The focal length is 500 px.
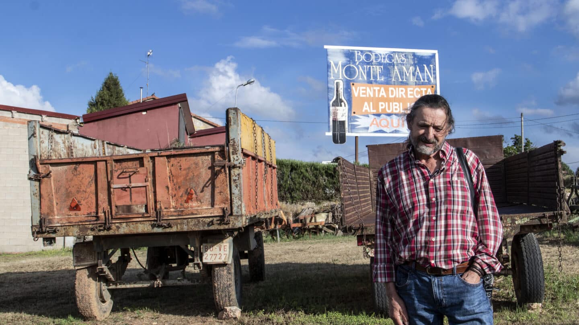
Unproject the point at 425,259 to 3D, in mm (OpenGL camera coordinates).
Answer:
(619, -440, -2270)

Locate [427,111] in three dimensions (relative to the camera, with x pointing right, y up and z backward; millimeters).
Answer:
(672, 250, -2428)

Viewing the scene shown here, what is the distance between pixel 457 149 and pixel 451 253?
513 millimetres

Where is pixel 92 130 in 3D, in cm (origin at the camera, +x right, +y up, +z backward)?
(-633, 103, -1602)

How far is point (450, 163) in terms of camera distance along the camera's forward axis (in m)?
2.35

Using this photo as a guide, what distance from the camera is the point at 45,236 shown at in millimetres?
5758

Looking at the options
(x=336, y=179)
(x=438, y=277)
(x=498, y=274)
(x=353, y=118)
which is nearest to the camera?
(x=438, y=277)

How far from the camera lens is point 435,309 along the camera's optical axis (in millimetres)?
2299

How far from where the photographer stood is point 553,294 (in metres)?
6.06

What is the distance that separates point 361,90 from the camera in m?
14.2

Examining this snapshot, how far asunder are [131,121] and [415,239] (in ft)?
47.9

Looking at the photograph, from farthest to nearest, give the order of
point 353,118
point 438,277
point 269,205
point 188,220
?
point 353,118 → point 269,205 → point 188,220 → point 438,277

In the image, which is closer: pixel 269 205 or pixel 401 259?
pixel 401 259

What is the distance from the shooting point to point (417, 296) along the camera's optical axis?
7.58 feet

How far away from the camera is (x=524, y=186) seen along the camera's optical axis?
6410mm

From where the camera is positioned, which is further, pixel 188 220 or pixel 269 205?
pixel 269 205

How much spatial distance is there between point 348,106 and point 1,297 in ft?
31.1

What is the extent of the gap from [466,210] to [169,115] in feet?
47.0

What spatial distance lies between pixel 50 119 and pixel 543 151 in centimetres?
1473

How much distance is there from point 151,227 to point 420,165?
3906 millimetres

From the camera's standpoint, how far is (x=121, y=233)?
559 cm

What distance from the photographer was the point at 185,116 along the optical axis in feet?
55.4
